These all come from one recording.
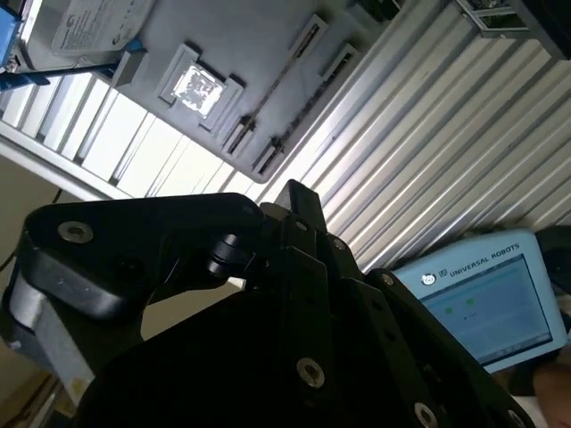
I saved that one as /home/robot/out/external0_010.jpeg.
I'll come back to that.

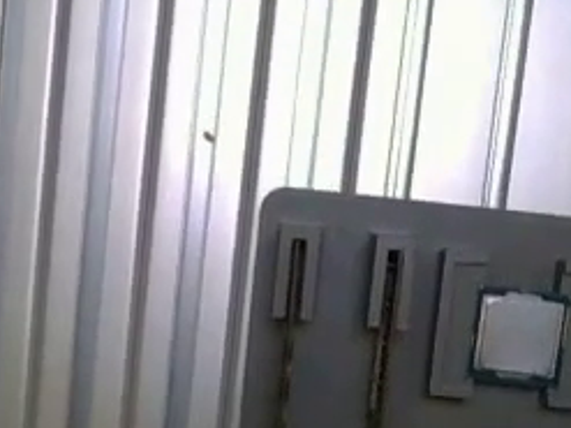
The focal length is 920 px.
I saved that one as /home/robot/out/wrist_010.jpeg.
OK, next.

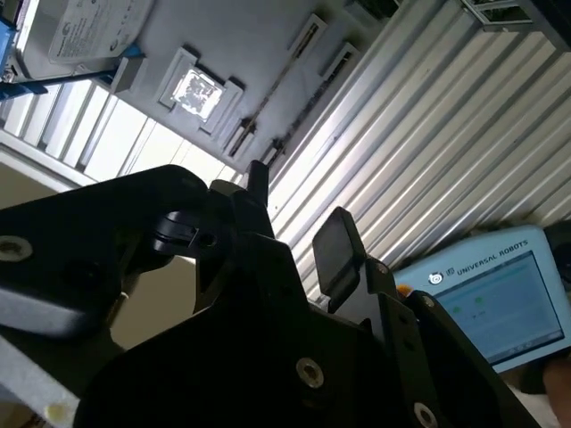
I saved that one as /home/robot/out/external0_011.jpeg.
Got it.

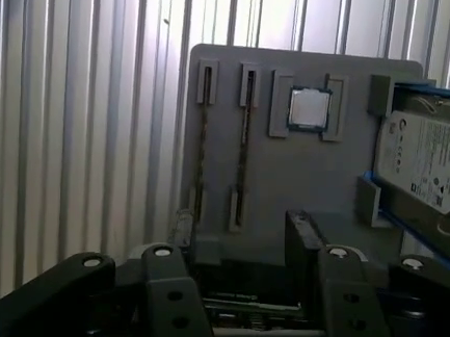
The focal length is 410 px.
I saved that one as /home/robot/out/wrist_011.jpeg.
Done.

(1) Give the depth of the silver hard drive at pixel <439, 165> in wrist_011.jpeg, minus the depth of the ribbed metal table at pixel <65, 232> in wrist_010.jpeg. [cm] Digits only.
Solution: -9.5
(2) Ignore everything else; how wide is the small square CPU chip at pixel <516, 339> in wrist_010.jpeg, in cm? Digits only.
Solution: 3.3
